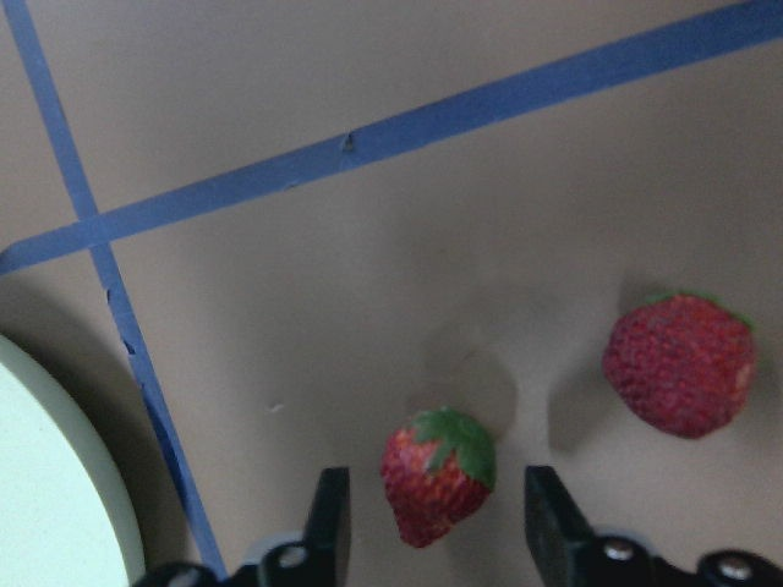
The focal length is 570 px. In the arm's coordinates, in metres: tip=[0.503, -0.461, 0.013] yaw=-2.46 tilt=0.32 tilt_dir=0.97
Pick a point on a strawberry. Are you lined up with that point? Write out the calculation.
Strawberry: pixel (438, 457)
Where the gripper would land: (436, 500)
Offset right in the picture: about 0.003 m
Offset up in the picture: about 0.016 m
Picture right, in the arm's axes = (cos(yaw), sin(yaw)) = (cos(-2.46), sin(-2.46)) = (-0.777, -0.630)
Picture up, in the arm's axes = (-sin(yaw), cos(yaw)) = (0.630, -0.777)
Move = offset right * picture right + offset up * picture up = 0.003 * (-0.777, -0.630) + 0.016 * (0.630, -0.777) = (0.008, -0.014) m
Target = tip + move = (0.503, -0.461) + (0.008, -0.014) = (0.511, -0.475) m
Length of the move = sqrt(0.008^2 + (-0.014)^2) = 0.016 m
Lined up (within 0.02 m)? 0.016 < 0.02, so yes
